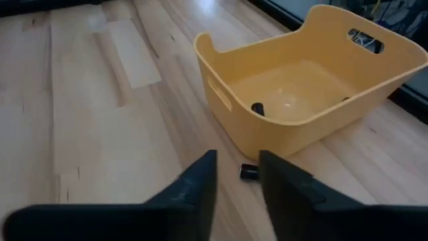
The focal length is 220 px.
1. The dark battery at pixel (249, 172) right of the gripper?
yes
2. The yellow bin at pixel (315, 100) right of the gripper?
yes
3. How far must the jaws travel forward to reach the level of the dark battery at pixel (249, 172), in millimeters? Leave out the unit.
73
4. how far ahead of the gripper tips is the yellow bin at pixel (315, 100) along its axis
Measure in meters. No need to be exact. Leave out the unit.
0.17
